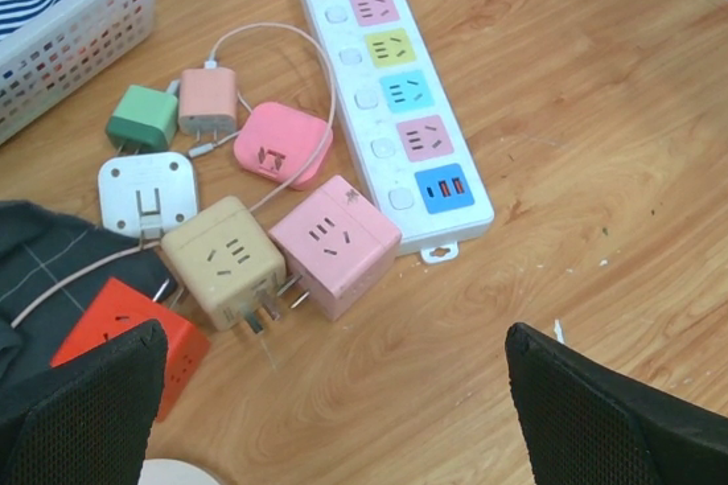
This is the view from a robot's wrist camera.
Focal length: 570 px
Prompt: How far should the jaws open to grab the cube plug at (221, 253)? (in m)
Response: The width across the cube plug at (221, 253) works out to 0.06 m.

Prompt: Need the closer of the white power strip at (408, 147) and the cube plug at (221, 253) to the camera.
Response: Weighing the white power strip at (408, 147) against the cube plug at (221, 253) for camera distance, the nearer is the cube plug.

